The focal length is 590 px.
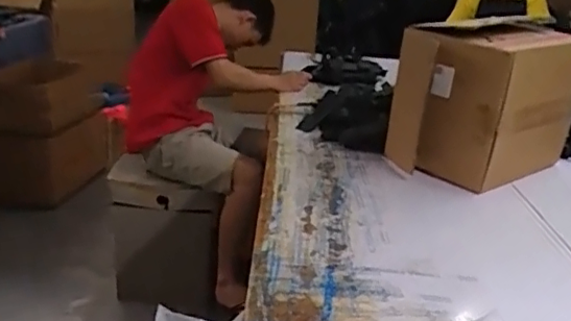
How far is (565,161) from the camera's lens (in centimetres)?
170.1

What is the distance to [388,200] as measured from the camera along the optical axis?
53.80 inches

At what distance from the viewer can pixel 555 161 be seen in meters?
1.685

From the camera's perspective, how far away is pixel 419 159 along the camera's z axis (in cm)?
149.5

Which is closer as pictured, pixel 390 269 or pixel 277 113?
pixel 390 269

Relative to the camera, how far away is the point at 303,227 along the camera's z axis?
119.5 cm

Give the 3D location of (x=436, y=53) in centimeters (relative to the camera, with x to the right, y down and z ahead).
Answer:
(36.7, -25.9, 146.2)

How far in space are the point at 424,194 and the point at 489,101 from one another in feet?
0.857

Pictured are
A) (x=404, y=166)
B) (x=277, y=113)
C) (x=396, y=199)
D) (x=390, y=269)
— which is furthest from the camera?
(x=277, y=113)

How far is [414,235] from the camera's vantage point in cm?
120.6

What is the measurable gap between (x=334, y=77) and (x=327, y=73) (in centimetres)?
3.8

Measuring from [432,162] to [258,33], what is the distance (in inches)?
56.65

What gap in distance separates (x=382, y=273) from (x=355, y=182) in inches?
17.58

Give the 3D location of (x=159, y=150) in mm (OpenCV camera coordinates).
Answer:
(-476, -37, 2230)

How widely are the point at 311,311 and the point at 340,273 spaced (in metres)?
0.138

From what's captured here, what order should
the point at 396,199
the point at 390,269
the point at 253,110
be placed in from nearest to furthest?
the point at 390,269 < the point at 396,199 < the point at 253,110

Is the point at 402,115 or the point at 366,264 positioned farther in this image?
the point at 402,115

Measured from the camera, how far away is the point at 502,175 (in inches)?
58.89

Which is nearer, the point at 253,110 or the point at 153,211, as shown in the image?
the point at 153,211

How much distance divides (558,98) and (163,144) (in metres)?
1.361

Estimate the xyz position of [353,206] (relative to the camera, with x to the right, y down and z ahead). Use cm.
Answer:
(15.0, 10.3, 131.8)

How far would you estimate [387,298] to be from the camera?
3.160 ft

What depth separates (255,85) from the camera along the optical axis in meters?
2.520
